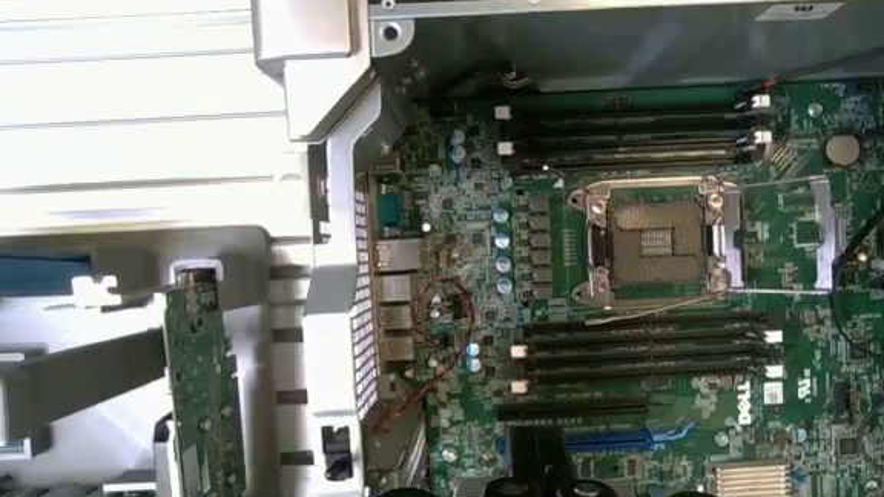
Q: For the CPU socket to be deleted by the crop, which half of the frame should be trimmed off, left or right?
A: Right
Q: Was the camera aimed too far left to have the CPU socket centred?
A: Yes
